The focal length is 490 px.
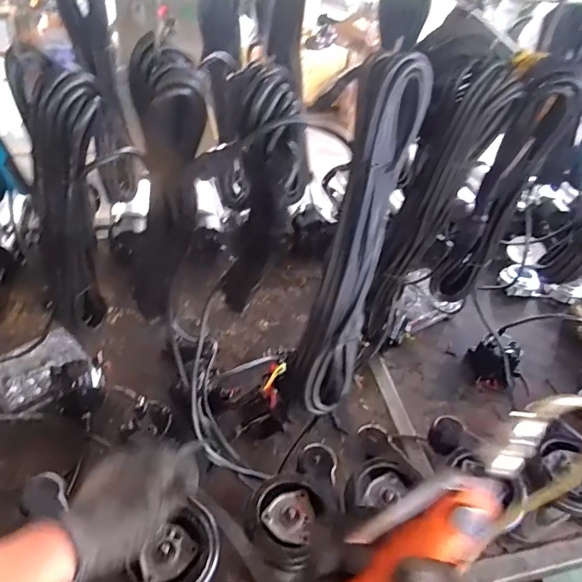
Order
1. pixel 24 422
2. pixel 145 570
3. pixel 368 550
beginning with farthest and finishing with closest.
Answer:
1. pixel 24 422
2. pixel 145 570
3. pixel 368 550

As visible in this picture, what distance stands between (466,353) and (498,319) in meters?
0.15

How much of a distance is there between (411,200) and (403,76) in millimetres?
173

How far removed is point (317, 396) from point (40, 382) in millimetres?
645

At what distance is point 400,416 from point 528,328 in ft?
1.72

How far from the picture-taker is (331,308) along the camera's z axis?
1.517ft

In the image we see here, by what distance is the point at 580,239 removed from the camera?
2.373 feet

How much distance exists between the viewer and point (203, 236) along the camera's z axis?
45.48 inches

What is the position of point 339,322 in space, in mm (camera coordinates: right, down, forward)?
(46, 30, 465)

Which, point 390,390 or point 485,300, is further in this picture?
point 485,300

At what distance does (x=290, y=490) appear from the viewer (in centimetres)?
65.5

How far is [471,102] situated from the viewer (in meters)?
0.49

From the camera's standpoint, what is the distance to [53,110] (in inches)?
15.38

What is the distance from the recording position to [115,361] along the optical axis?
1.03 m

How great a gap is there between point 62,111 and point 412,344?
0.89 meters

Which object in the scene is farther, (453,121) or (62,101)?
(453,121)

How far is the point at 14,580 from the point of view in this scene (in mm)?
385

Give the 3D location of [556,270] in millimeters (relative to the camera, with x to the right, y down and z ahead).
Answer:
(412, -31, 752)

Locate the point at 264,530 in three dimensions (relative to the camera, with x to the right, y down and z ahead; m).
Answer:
(-0.033, 0.304, 0.615)

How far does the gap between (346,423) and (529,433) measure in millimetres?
621

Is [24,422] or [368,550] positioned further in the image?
[24,422]

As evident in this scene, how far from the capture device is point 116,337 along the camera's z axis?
1031 millimetres

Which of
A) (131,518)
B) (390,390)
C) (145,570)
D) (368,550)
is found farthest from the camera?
(390,390)
